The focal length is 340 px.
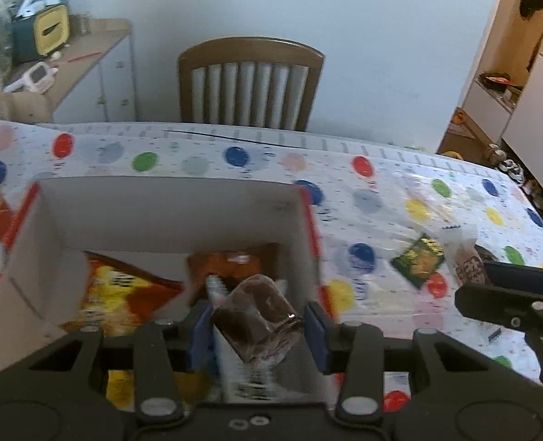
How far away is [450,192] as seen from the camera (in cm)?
55.2

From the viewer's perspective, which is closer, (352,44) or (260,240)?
(260,240)

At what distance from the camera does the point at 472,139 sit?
8.169 feet

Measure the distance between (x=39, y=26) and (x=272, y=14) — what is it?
71.3 cm

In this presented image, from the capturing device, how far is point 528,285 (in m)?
0.145

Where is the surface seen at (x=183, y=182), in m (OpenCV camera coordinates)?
(-0.083, -0.036, 0.316)

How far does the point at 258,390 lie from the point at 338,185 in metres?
0.349

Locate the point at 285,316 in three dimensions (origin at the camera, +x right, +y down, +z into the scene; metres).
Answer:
(0.006, 0.041, 0.144)

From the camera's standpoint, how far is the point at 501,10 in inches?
78.50

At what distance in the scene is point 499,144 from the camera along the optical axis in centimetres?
228.6

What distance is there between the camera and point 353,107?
123.6 cm

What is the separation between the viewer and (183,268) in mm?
367

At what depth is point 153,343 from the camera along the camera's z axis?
87 millimetres

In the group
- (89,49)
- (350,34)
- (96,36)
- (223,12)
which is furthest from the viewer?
(350,34)

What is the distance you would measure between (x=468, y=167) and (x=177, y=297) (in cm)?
62.3

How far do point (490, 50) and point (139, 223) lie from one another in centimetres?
323.5

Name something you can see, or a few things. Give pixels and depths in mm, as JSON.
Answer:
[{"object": "dark brown snack packet", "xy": [254, 316], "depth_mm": 145}, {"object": "yellow bag", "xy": [121, 288], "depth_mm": 266}, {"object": "wooden chair", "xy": [250, 82], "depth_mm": 1015}, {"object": "orange-brown packet", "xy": [231, 261], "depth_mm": 321}]

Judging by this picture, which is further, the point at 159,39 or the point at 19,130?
the point at 159,39
